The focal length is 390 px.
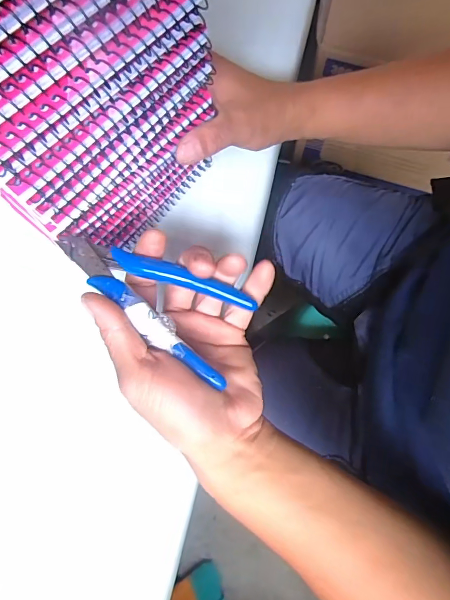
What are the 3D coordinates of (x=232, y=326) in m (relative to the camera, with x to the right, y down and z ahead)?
(0.005, 0.017, 0.246)

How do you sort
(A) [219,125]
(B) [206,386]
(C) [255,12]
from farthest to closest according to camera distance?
1. (C) [255,12]
2. (A) [219,125]
3. (B) [206,386]

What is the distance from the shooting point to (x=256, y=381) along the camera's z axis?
0.761 feet

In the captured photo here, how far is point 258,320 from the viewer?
3.674 ft

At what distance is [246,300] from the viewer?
0.230 metres

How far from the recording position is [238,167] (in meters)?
0.325

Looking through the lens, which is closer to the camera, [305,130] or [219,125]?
[219,125]

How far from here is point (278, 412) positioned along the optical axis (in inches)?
15.42

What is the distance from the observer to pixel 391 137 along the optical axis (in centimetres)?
29.4

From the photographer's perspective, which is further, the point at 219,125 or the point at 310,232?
the point at 310,232

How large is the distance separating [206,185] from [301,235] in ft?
0.629

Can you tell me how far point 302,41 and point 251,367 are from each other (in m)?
0.425

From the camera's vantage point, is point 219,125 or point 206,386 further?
point 219,125

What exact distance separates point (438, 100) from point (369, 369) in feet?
0.772

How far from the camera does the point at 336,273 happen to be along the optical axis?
1.509 feet

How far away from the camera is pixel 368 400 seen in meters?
0.362

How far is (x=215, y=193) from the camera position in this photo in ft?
1.056

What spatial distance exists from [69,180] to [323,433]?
12.45 inches

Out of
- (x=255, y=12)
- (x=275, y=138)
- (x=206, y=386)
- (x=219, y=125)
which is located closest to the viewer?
(x=206, y=386)

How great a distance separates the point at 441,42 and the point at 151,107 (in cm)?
40.2

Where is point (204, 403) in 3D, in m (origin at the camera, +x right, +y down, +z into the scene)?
(-0.010, 0.053, 0.199)

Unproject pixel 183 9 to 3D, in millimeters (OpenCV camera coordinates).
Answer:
(-19, -133, 180)

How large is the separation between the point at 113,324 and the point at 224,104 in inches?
6.46
